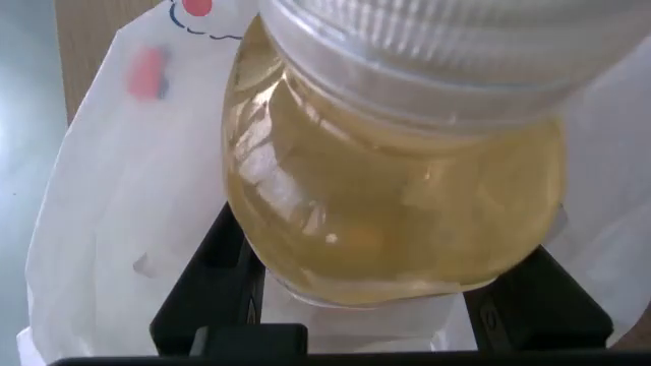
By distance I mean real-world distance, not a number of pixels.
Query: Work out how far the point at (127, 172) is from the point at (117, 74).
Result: 4.5 cm
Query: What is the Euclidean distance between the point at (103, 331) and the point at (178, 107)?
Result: 10.5 cm
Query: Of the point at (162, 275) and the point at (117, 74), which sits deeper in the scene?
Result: the point at (162, 275)
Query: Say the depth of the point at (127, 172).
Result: 15.7 cm
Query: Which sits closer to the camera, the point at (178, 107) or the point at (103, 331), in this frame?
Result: the point at (103, 331)
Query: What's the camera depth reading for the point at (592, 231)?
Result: 12.9 cm
